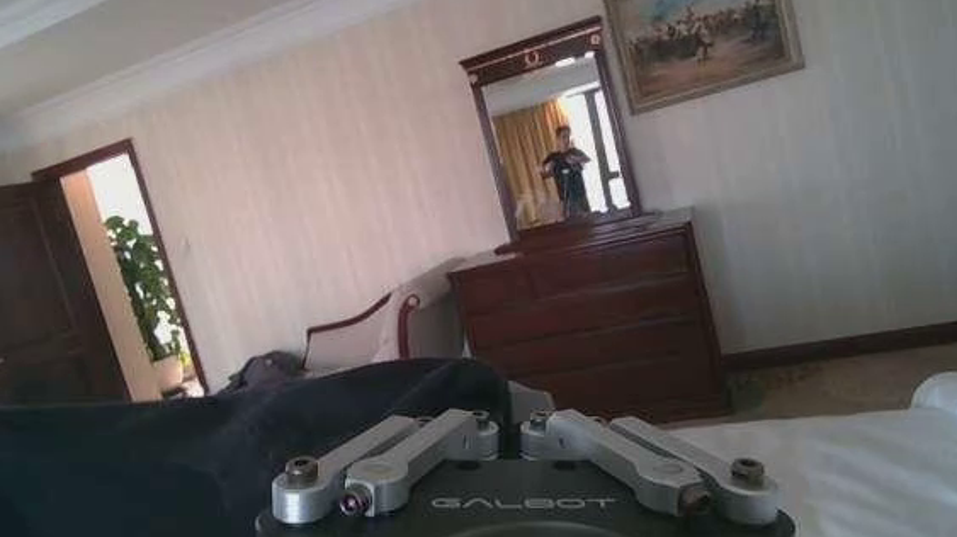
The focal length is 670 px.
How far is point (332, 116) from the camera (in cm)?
381.3
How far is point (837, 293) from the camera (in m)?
3.163
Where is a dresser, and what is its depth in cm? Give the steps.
Position in the image: (595, 315)
Opposite edges: (474, 350), (709, 307)
Apparent span = sqrt((709 - 474)^2 + (350 - 307)^2) = 239 px
Real span: about 109.3 cm
Distance = focal length * real span / apparent span = 670 * 109.3 / 239 = 306.4 cm
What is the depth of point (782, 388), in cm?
304.3
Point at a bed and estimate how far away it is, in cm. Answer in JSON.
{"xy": [901, 502], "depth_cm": 109.5}
